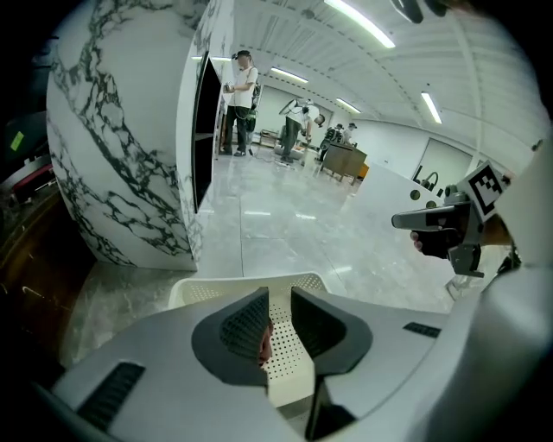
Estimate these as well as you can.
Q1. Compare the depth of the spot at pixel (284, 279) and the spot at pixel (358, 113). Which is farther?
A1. spot at pixel (358, 113)

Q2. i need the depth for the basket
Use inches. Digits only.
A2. 9.8

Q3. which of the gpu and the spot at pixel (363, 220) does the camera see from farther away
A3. Not in this picture

